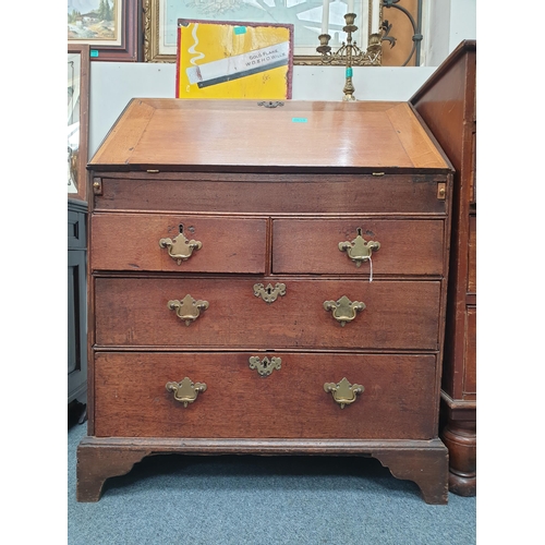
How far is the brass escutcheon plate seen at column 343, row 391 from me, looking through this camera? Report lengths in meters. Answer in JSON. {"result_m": 1.27}
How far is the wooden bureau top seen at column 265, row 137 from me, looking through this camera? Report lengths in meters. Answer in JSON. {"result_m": 1.38}
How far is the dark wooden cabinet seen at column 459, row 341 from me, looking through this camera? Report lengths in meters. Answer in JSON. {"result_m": 1.27}
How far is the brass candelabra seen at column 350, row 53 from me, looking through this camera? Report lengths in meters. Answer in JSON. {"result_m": 1.64}
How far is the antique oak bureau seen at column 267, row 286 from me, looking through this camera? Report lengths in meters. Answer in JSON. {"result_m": 1.25}
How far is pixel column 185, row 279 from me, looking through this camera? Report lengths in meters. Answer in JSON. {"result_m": 1.25}
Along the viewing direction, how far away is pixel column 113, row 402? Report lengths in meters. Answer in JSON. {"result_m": 1.27}
